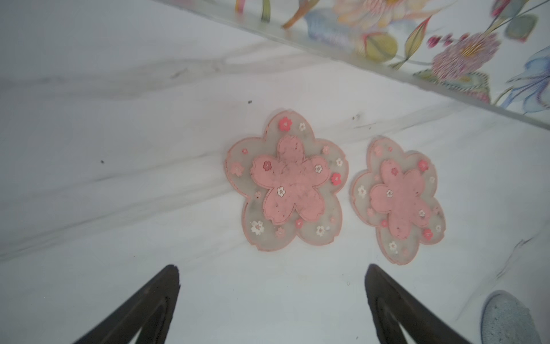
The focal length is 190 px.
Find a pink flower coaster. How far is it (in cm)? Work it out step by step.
Position in the image: (287, 170)
Edges: (272, 119), (310, 243)
Span in pixels = sqrt((310 - 272)**2 + (243 - 119)**2) = 130 px
Actual span ~ 14.3 cm
Distance = focal length * actual span / span in pixels = 190 * 14.3 / 130 = 20.9 cm
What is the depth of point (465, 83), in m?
0.368
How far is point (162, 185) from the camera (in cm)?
19.1
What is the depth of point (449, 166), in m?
0.301
